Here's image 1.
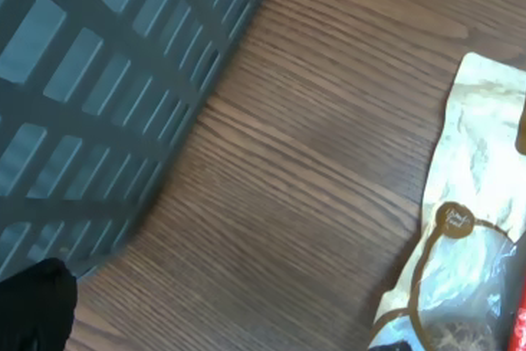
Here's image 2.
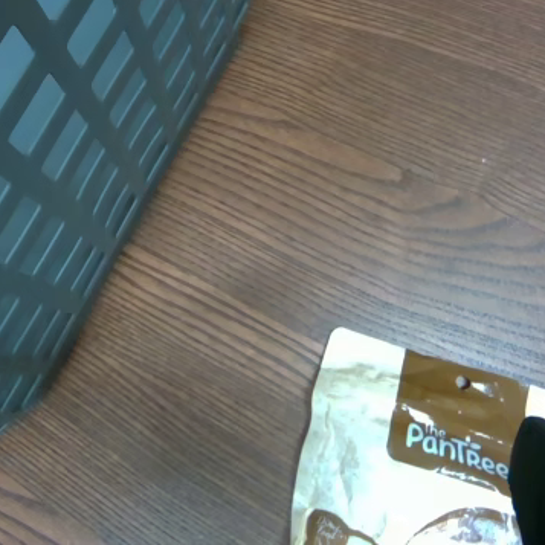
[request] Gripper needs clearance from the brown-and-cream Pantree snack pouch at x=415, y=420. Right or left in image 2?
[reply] left
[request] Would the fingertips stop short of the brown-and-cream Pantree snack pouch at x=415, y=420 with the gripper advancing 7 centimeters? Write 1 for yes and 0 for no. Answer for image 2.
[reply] 1
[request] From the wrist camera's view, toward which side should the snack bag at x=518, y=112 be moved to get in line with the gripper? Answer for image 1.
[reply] left
